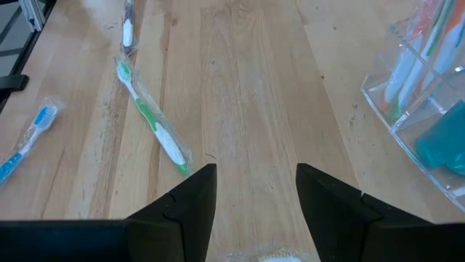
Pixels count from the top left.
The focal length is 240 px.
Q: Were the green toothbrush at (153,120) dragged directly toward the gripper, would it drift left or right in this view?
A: right
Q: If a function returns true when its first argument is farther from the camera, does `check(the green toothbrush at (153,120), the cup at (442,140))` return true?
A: yes
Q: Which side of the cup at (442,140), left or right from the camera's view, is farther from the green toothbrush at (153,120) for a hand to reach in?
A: right
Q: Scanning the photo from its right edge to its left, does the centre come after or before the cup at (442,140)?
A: after
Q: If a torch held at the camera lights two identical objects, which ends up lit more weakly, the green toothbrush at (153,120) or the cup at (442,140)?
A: the green toothbrush
